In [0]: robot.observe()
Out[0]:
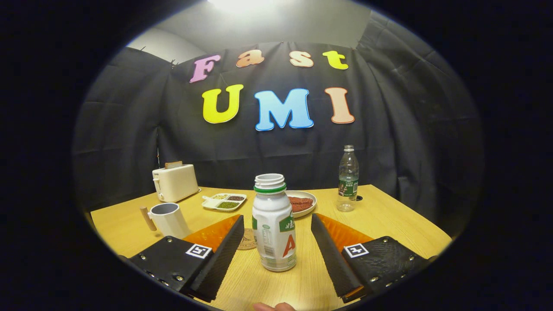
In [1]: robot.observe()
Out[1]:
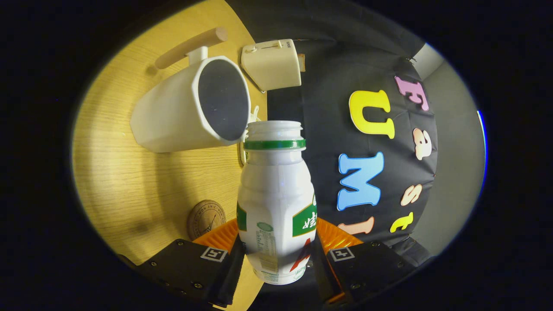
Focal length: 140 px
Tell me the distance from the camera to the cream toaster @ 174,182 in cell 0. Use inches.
19.5 inches.
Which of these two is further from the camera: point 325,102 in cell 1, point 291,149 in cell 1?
Point 325,102 in cell 1.
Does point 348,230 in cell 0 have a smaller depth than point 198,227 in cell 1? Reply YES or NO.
YES.
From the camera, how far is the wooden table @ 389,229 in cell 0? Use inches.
9.0 inches.
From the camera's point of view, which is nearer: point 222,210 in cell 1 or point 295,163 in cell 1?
Point 295,163 in cell 1.
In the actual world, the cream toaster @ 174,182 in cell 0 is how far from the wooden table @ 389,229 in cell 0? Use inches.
30.8 inches.
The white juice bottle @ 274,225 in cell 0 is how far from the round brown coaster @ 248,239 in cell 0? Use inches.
7.1 inches.
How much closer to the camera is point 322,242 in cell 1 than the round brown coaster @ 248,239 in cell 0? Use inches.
7.0 inches.
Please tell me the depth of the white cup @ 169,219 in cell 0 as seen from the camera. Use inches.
7.6 inches.
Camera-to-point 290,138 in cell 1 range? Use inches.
3.2 inches.
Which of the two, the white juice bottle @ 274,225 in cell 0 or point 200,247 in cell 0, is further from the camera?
The white juice bottle @ 274,225 in cell 0.
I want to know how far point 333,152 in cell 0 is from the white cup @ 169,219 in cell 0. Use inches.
33.2 inches.
